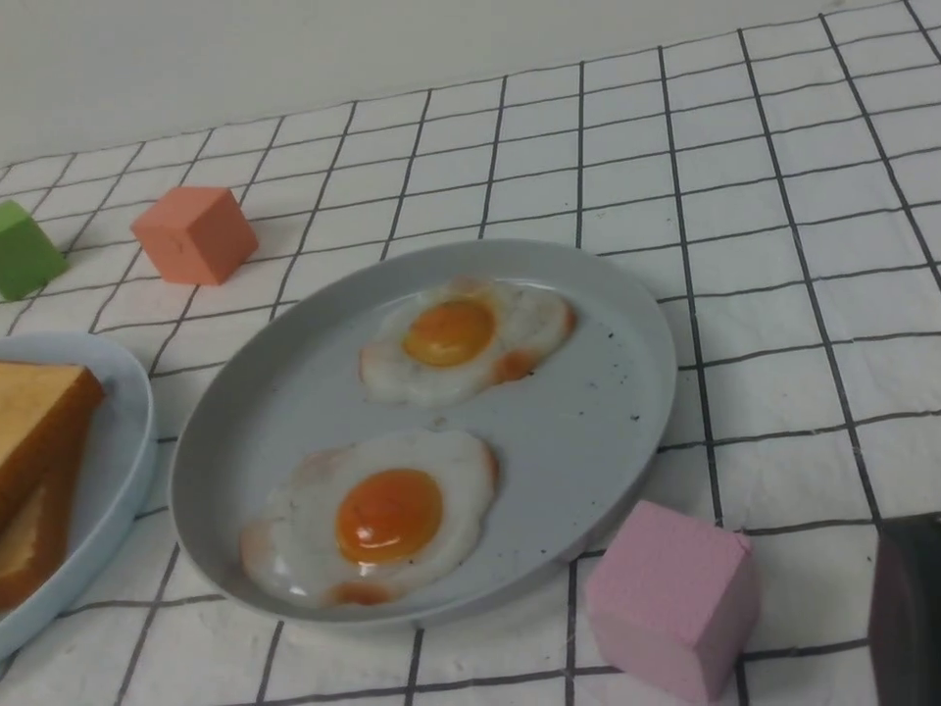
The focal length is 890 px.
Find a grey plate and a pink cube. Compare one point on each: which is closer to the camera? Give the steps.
Grey plate: at (569, 423), depth ≈ 32.7 cm
Pink cube: at (674, 581), depth ≈ 23.2 cm
Comparison: 23.2 < 32.7
Closer to the camera: pink cube
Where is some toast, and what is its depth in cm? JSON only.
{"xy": [29, 403], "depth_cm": 33.6}
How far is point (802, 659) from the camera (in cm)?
24.5
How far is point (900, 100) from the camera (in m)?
0.442
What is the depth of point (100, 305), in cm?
45.6
